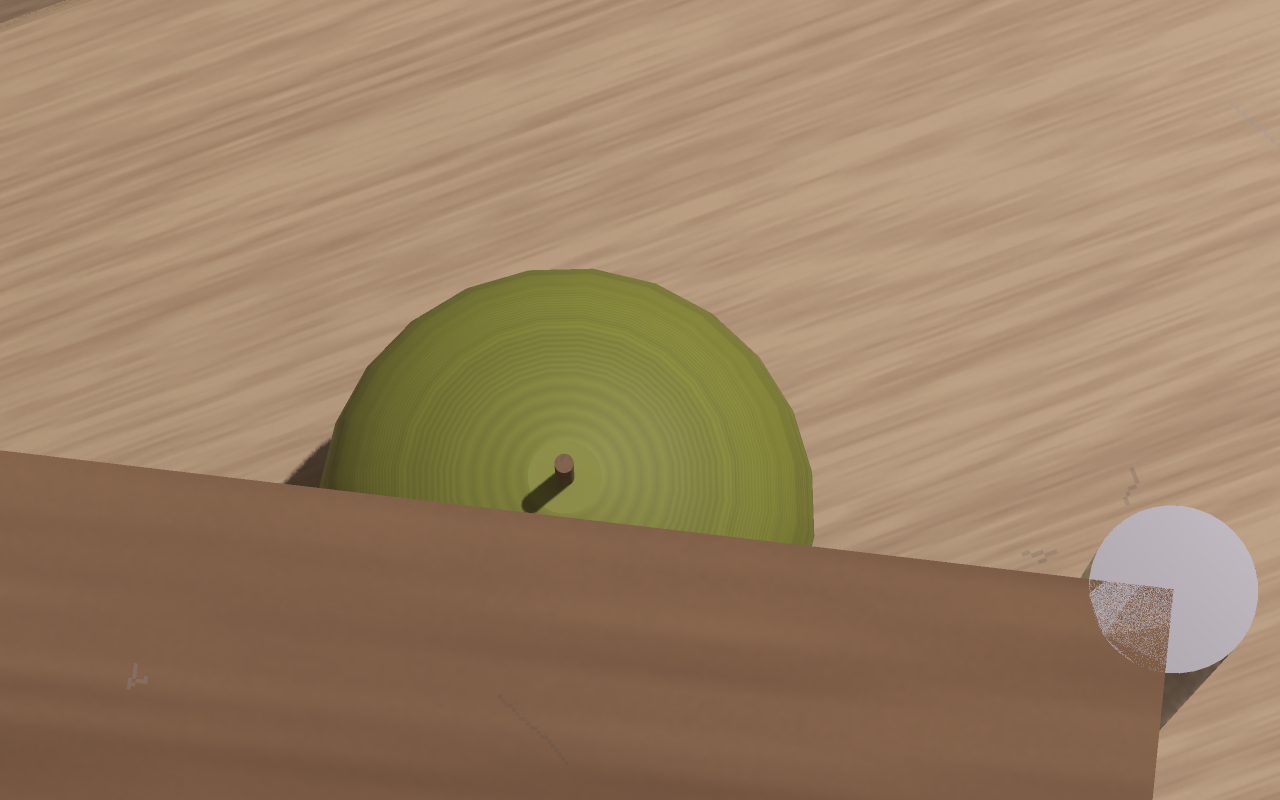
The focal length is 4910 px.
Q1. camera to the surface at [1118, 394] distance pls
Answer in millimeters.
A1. approximately 706 mm

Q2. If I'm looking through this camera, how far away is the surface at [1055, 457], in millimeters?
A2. approximately 704 mm

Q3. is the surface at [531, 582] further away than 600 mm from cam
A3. no

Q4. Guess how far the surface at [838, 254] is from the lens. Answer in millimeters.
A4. approximately 709 mm

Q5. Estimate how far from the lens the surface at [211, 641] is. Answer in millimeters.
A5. approximately 382 mm

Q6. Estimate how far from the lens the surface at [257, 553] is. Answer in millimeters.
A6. approximately 384 mm

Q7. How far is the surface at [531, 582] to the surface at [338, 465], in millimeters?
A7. approximately 276 mm

